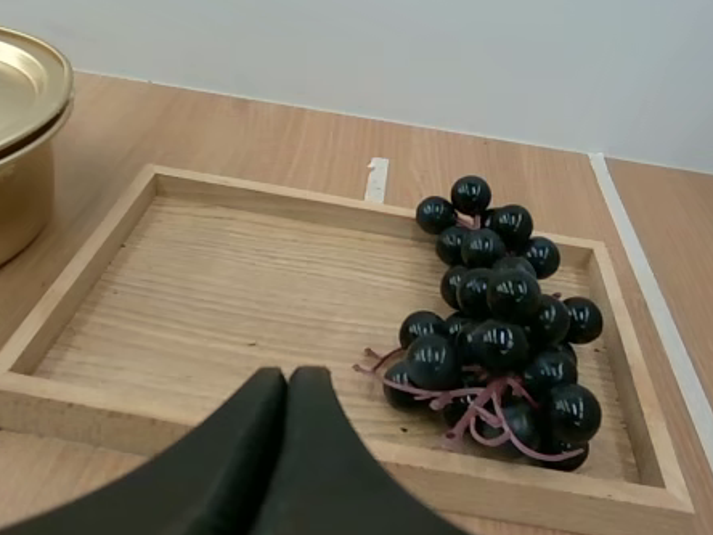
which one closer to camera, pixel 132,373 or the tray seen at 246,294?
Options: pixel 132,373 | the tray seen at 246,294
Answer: pixel 132,373
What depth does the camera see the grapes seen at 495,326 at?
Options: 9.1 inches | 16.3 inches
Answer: 9.1 inches
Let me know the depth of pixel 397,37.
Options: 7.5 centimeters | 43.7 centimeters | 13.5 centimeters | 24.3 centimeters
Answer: 43.7 centimeters
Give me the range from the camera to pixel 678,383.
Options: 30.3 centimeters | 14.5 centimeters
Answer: 30.3 centimeters
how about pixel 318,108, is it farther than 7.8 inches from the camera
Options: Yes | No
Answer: Yes
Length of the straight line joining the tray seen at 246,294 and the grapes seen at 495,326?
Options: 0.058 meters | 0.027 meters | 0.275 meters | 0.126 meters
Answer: 0.126 meters
